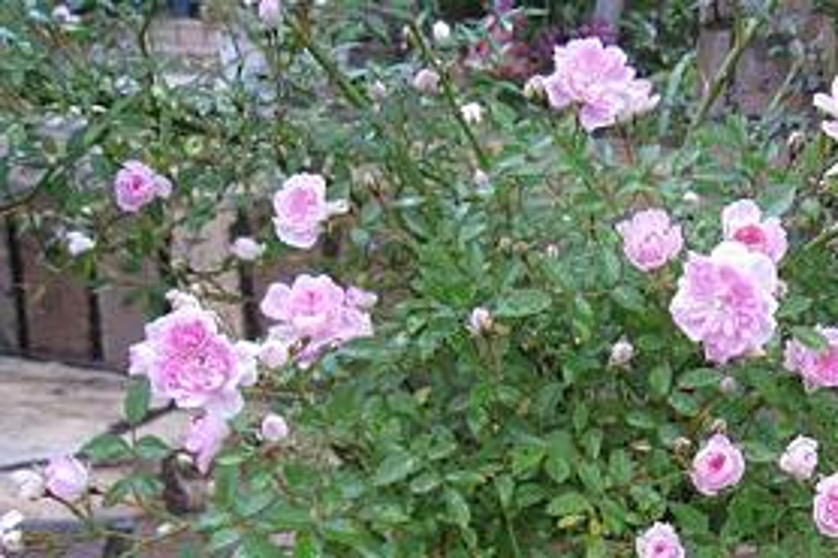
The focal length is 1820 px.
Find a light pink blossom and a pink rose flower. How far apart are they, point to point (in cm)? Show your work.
Light pink blossom: at (194, 363), depth ≈ 61.1 cm
Pink rose flower: at (727, 303), depth ≈ 61.8 cm
Gap in the image plane ≈ 18.1 cm
Depth gap = 61.8 - 61.1 = 0.7 cm
Total distance = sqrt(gap in the image plane^2 + depth gap^2) = sqrt(18.1^2 + 0.7^2) = 18.1 cm
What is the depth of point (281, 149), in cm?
80.6
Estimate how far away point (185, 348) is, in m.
0.609
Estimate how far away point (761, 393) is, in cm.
67.7
